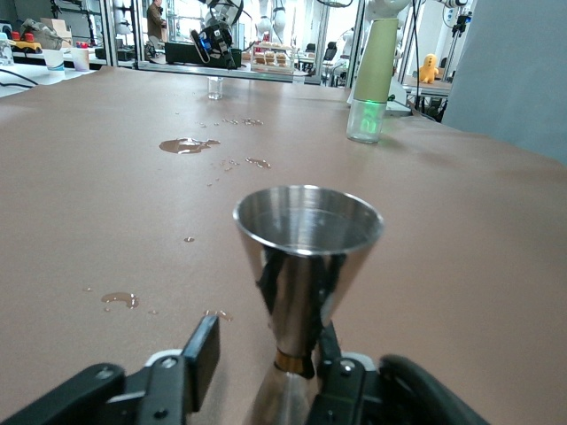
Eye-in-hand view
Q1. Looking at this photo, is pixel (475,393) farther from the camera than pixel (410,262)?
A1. No

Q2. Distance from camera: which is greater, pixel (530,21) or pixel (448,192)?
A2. Pixel (530,21)

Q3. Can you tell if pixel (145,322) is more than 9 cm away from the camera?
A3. Yes

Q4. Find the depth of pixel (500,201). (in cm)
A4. Around 48.0 cm

